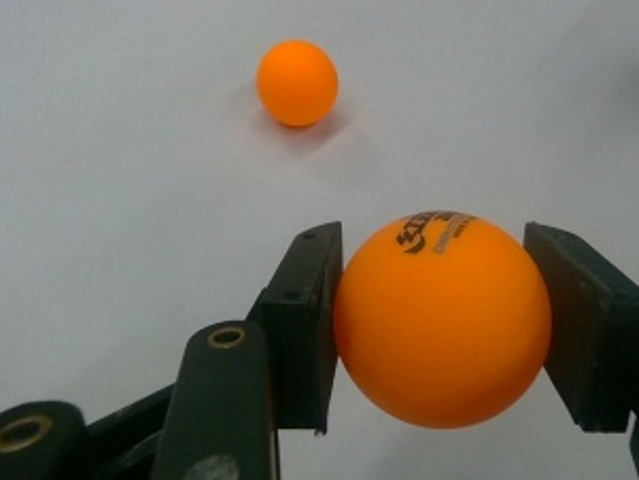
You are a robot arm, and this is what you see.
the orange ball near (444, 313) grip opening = 4.0 centimeters
